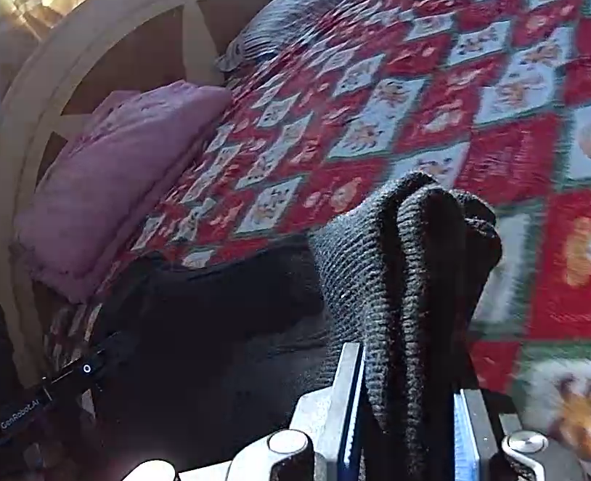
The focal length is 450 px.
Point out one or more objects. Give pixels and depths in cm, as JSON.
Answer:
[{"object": "pants", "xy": [411, 261], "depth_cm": 10.3}, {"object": "grey striped pillow", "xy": [287, 22], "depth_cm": 124.4}, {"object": "cream headboard", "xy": [106, 29], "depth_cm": 120.0}, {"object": "pink pillow", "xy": [120, 174], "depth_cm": 85.5}]

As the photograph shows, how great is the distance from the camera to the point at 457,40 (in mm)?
497

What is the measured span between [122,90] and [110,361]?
1.205 meters

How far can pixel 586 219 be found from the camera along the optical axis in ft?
0.671

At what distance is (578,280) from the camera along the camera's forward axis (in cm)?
18.7

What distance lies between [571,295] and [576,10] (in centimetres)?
35.9

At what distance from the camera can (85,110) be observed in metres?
1.182

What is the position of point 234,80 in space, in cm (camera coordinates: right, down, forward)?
(-21.0, -50.3, 135.8)

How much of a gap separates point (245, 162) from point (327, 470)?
624 mm

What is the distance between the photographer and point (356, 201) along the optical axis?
0.387 metres

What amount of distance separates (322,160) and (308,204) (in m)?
0.075

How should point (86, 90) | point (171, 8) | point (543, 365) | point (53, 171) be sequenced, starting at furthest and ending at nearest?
1. point (171, 8)
2. point (86, 90)
3. point (53, 171)
4. point (543, 365)

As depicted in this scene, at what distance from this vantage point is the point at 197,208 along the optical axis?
2.191 feet

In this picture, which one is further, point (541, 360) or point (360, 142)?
point (360, 142)

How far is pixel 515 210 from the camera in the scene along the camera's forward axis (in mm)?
251

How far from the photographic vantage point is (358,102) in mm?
549

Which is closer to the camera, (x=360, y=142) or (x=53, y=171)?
(x=360, y=142)

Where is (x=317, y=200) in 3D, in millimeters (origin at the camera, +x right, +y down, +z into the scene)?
(21, -38, 426)
